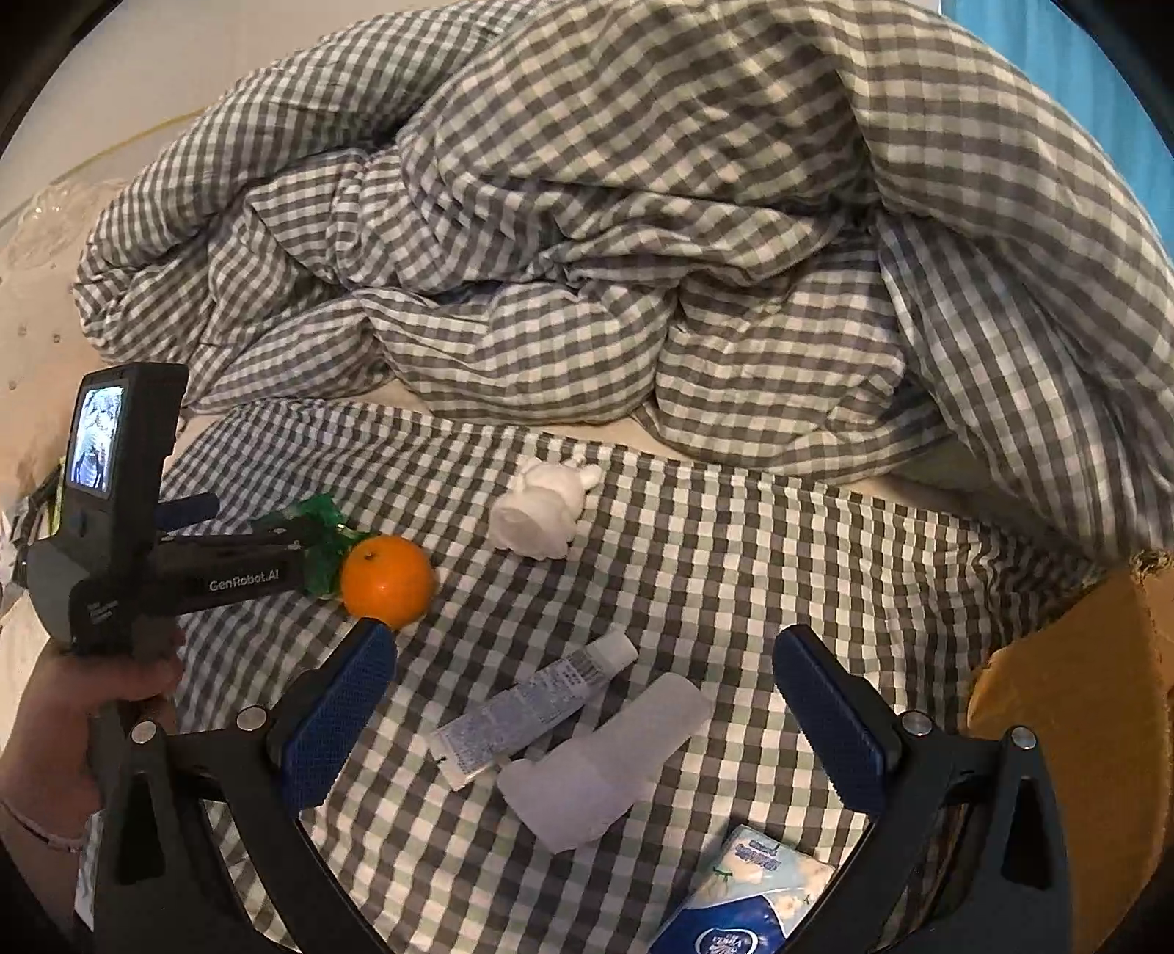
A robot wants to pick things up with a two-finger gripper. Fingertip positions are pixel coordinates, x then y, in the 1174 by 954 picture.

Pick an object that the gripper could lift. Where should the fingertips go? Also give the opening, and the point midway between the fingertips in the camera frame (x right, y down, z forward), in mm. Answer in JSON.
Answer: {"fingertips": [[580, 714], [657, 818]], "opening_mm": 63, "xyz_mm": [14, 125, 180]}

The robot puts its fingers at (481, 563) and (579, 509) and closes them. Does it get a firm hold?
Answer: No

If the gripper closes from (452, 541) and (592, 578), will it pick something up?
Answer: No

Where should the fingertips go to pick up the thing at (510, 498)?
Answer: [[493, 491], [616, 521]]

